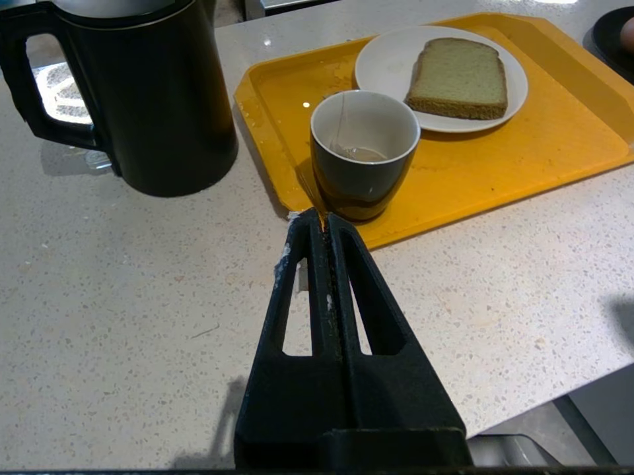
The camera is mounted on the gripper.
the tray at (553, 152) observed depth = 48.8 centimeters
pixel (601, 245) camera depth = 42.4 centimeters
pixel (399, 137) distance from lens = 38.7 centimeters
